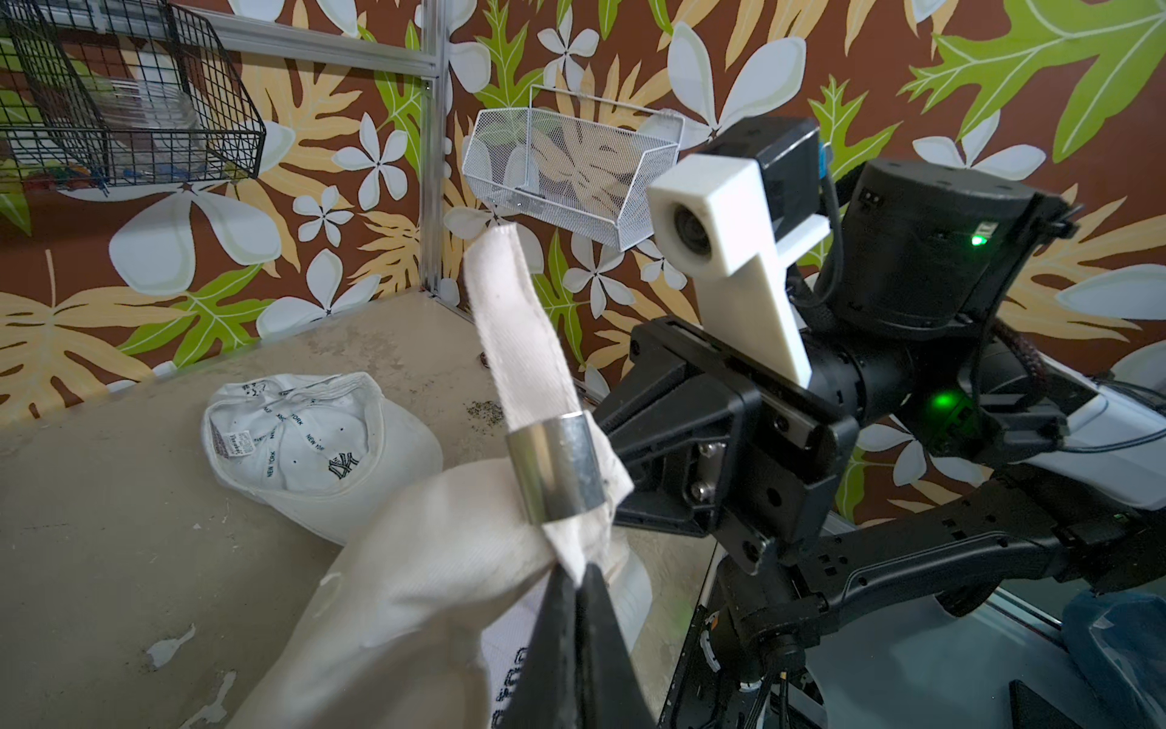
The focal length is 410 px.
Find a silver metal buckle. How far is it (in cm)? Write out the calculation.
Location: (554, 469)
Endpoints: (517, 479), (597, 458)
Span in pixels = sqrt((597 - 517)^2 + (479 - 458)^2) = 83 px
Real span ≈ 1.8 cm
Depth = focal length * real span / span in pixels = 410 * 1.8 / 83 = 8.9 cm
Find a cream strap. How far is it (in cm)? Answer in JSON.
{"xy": [523, 333], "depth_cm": 8.9}
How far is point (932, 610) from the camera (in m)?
0.544
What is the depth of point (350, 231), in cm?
72.6
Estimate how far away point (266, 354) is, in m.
0.624
